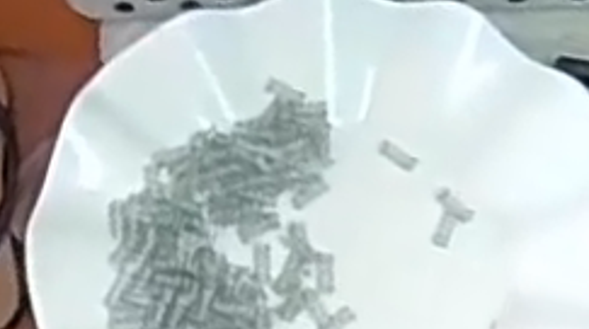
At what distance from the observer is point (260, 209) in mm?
462

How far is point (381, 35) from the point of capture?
1.601 ft

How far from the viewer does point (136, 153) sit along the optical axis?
18.08 inches

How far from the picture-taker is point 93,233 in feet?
1.45

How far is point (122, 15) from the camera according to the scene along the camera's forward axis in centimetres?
49.4

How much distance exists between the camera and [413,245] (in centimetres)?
45.8

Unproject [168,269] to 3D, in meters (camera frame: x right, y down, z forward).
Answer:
(-0.039, 0.033, 0.444)

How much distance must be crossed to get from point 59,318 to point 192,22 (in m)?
0.11

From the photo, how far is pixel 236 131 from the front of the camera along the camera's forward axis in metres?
0.47

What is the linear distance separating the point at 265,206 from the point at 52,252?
7.1cm

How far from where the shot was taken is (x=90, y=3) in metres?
0.49

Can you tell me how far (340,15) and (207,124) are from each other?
61mm

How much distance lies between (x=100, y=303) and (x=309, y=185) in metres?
0.08

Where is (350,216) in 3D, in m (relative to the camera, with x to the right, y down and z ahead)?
(0.018, 0.017, 0.463)

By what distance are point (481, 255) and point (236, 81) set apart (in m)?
0.10

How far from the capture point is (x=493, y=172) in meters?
0.47

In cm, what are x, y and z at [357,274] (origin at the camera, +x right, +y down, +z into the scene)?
(2.0, 3.5, 45.4)
